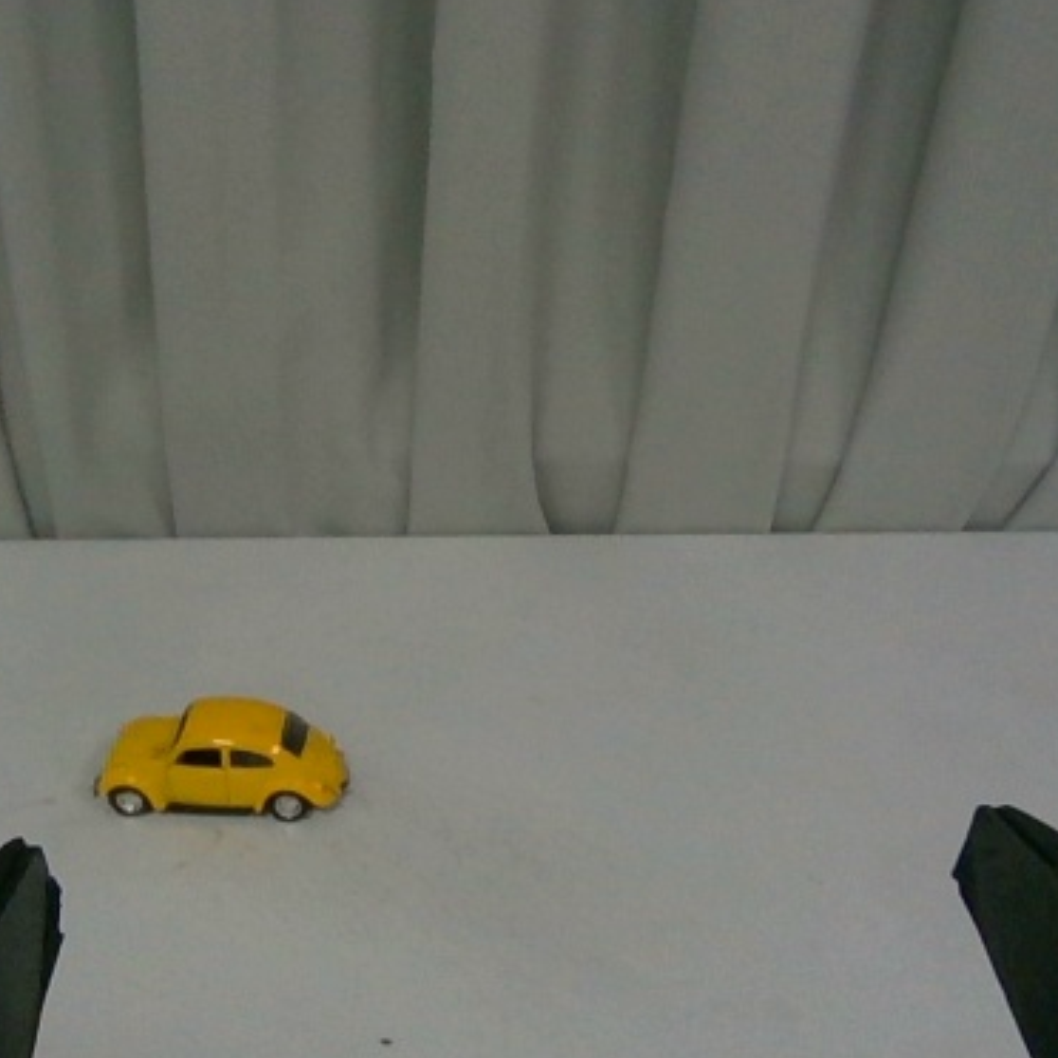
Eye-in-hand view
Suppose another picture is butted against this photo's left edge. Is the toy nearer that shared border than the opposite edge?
yes
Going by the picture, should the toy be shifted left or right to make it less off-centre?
right
